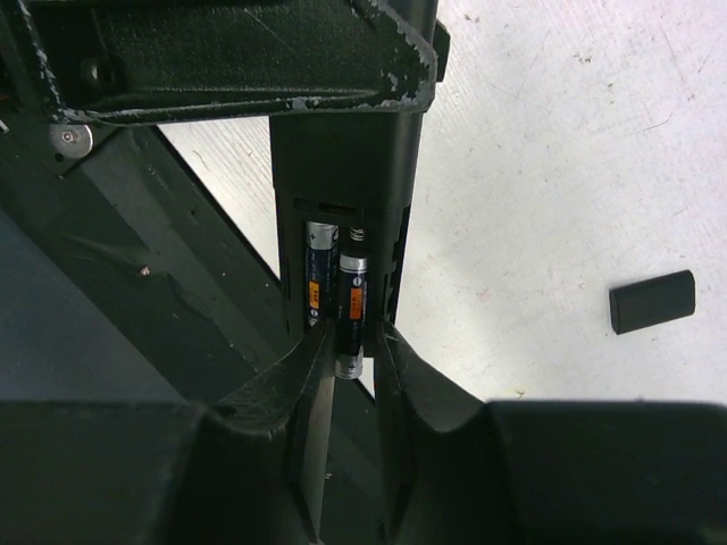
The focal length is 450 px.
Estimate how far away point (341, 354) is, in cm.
14.9
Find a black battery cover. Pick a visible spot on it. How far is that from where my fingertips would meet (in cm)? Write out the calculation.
Where the fingertips would meet: pixel (352, 327), depth: about 14.9 cm
Black battery cover: pixel (650, 300), depth: about 34.5 cm
Ahead = object depth - fingertip depth = 34.5 - 14.9 = 19.6 cm
Right of the fingertips: about 22.8 cm
Down from the fingertips: about 0.4 cm
Total distance = sqrt(ahead^2 + right^2 + down^2) = sqrt(19.6^2 + 22.8^2 + 0.4^2) = 30.1 cm
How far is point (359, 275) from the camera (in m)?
0.135
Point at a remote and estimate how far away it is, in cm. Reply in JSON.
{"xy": [342, 170], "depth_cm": 11.5}
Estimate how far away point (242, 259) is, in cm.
34.8
